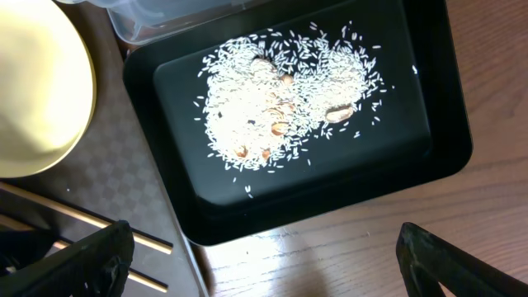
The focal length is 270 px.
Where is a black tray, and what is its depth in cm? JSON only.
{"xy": [409, 151], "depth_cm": 27.2}
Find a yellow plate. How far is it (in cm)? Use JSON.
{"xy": [46, 69], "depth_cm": 25.8}
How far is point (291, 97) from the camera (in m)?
0.26
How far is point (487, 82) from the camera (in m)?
0.26
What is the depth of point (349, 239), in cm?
29.2
